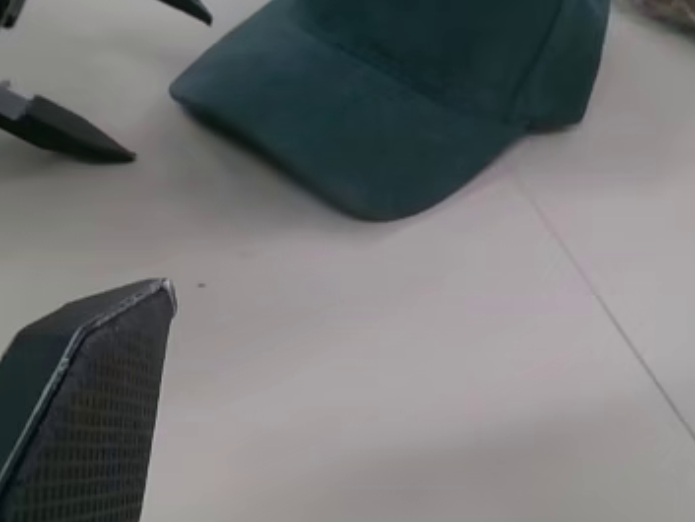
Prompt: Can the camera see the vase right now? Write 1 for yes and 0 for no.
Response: 0

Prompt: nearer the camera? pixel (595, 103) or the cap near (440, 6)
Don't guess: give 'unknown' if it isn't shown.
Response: the cap near (440, 6)

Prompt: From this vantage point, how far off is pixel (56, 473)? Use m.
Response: 0.066 m

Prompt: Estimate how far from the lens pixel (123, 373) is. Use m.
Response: 0.083 m

